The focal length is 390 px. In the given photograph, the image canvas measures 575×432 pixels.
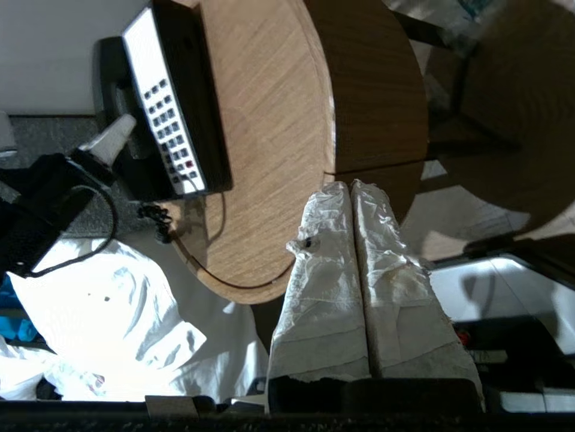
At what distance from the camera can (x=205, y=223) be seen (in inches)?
20.21

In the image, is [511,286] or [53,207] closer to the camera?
[53,207]

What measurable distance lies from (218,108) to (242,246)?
159 millimetres

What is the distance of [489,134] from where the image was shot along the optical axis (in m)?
0.78

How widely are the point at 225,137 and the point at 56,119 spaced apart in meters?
0.47

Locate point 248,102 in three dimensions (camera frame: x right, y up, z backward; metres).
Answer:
(-0.039, 0.116, -0.396)

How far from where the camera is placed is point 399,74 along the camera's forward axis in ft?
1.20

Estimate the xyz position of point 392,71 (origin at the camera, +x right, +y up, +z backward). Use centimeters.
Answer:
(10.0, 13.6, -35.7)

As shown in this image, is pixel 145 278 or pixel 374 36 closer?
pixel 374 36

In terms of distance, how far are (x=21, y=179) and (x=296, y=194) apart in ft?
0.95

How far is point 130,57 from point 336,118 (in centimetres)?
27.3

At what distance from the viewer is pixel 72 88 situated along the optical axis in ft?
2.25

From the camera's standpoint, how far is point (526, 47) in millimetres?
699

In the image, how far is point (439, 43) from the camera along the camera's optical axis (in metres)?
0.64

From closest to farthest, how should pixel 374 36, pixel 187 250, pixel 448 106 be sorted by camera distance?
pixel 374 36
pixel 187 250
pixel 448 106

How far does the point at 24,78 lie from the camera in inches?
24.58

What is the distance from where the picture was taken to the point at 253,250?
0.44 meters

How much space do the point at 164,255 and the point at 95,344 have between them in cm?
23.8

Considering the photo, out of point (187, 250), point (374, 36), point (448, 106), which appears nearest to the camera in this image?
point (374, 36)

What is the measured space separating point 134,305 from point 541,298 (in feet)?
2.50

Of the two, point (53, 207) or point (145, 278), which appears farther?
point (145, 278)

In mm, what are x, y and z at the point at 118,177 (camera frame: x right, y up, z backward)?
(-204, 47, -483)

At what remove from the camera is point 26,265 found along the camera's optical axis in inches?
16.99
